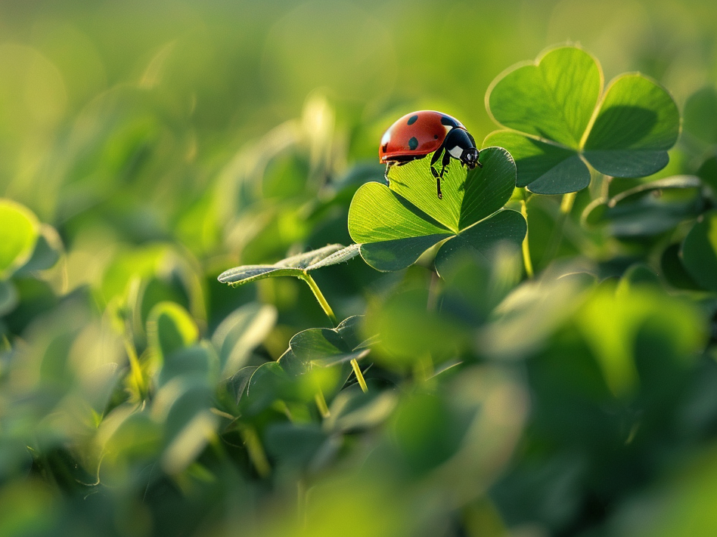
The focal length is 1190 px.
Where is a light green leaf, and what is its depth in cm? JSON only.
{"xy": [576, 121], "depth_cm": 8.4}
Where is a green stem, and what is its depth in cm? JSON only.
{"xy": [333, 321], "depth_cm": 7.9}
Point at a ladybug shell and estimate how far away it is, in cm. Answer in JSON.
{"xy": [417, 135], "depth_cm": 8.7}
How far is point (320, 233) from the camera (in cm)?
8.7
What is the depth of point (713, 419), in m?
0.064
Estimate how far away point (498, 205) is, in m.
0.076
